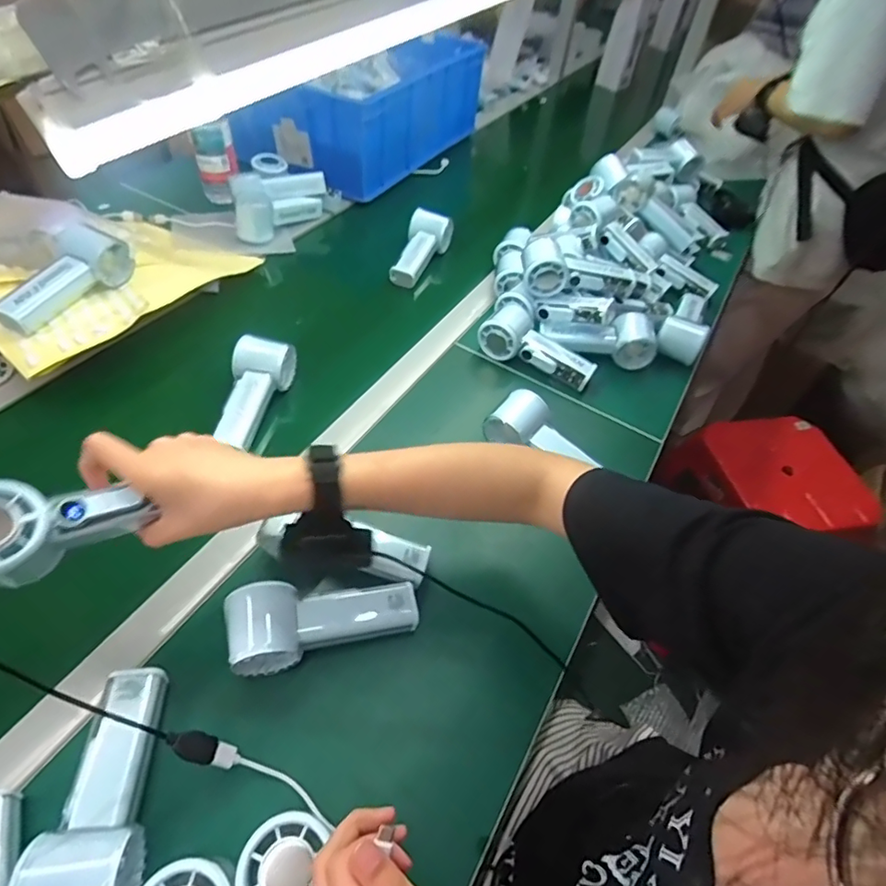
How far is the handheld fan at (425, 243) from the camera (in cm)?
81.3
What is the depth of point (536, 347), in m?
0.659
